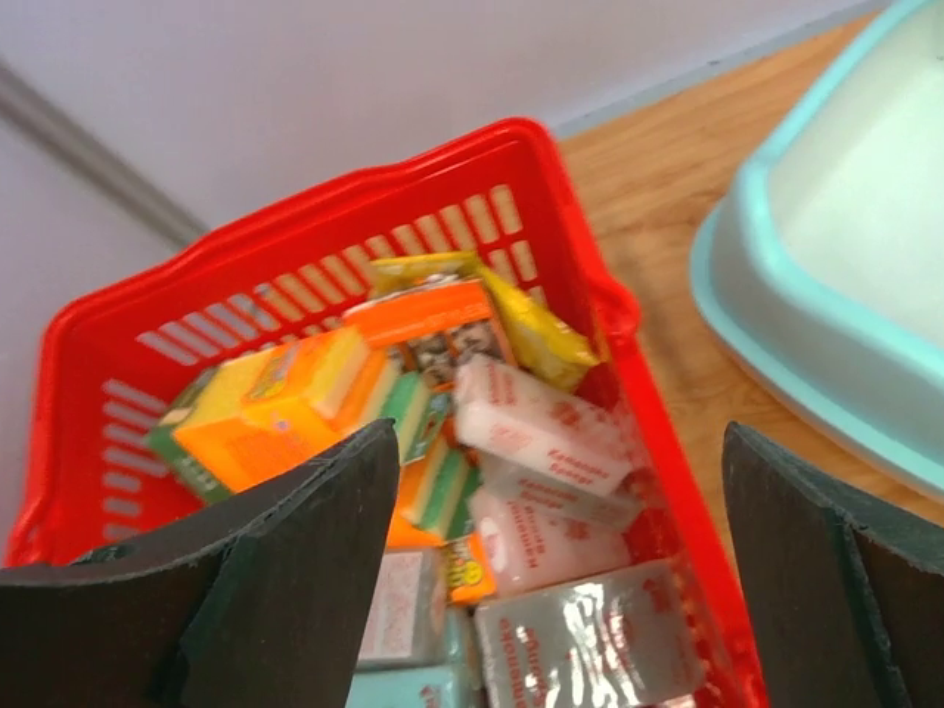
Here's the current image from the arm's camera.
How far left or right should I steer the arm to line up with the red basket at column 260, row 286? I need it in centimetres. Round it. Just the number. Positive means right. -19
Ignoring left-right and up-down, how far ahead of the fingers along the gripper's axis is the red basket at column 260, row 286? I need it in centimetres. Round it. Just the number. 20
